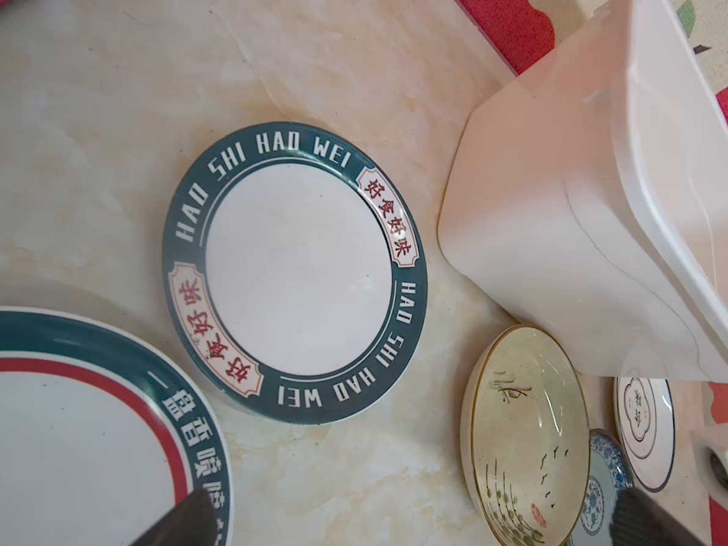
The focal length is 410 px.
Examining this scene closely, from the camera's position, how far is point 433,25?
1.356 ft

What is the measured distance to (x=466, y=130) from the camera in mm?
402

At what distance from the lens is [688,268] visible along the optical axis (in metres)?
0.220

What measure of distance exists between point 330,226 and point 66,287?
145 millimetres

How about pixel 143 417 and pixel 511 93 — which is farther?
pixel 511 93

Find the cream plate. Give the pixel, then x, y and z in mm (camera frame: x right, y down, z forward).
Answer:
(527, 441), at (154, 147, 365)

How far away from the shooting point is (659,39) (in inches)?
12.62

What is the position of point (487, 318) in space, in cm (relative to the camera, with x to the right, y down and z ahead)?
(11.9, 4.0, 37.8)

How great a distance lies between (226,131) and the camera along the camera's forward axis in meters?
0.271

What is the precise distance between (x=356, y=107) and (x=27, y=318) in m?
0.243

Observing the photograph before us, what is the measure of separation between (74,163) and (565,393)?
41.2 cm

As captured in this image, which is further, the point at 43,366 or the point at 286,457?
the point at 286,457

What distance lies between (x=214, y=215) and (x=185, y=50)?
0.101 metres

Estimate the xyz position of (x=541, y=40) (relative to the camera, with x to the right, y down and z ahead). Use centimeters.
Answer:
(22.5, -27.5, 49.0)

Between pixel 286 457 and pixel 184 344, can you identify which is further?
pixel 286 457

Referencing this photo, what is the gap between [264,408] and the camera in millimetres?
233

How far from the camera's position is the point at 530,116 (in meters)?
0.310

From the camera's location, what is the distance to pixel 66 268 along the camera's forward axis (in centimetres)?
21.5
